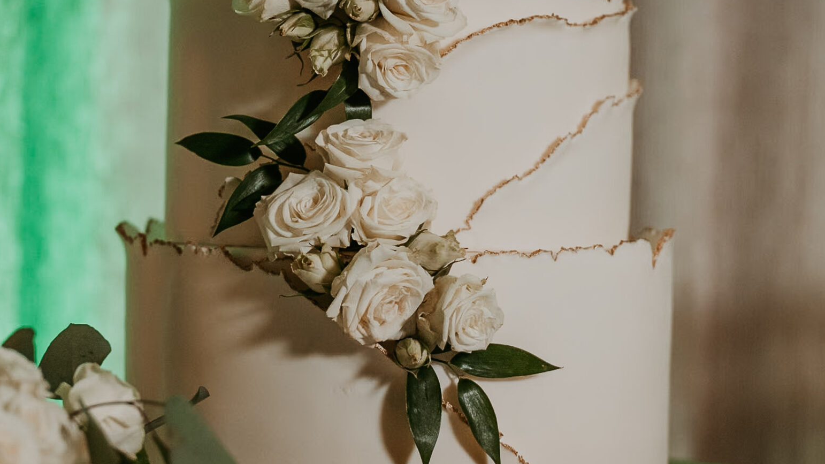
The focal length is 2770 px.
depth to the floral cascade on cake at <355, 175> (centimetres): 128.3
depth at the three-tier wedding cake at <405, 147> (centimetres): 132.9
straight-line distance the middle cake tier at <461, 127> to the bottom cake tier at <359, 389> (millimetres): 138
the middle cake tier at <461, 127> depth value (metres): 1.338
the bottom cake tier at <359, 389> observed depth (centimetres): 130.4
